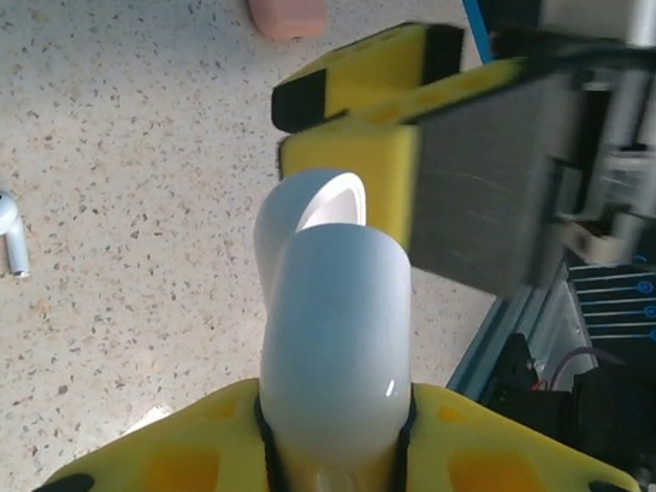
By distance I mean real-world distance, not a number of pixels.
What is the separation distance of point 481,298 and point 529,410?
0.354 ft

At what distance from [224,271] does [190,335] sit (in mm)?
38

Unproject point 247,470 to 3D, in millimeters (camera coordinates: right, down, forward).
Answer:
(-10, 26, 67)

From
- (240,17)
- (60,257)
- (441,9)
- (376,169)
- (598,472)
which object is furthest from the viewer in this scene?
(441,9)

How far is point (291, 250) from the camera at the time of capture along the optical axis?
82mm

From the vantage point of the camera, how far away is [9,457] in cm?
20.2

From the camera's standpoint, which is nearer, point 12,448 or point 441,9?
point 12,448

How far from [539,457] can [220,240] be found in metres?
0.237

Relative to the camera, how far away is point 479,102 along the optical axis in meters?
0.122

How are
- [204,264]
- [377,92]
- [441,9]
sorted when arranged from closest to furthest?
[377,92], [204,264], [441,9]

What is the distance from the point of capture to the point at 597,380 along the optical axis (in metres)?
0.433

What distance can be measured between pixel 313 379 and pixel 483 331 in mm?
478

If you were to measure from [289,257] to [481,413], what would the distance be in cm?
3.5

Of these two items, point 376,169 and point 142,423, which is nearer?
point 376,169

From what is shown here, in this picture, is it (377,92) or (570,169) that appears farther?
(377,92)

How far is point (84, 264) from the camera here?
23.1cm

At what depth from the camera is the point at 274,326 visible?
2.93 inches

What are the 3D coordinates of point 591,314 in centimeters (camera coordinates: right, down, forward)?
(35.6, 9.1, 74.6)

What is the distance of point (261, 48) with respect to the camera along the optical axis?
330mm

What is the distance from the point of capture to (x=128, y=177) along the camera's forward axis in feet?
0.823

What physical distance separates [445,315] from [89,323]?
1.003 feet

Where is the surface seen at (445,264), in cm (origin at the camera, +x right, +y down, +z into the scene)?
(3.0, 0.4, 13.9)

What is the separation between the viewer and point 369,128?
5.11 inches
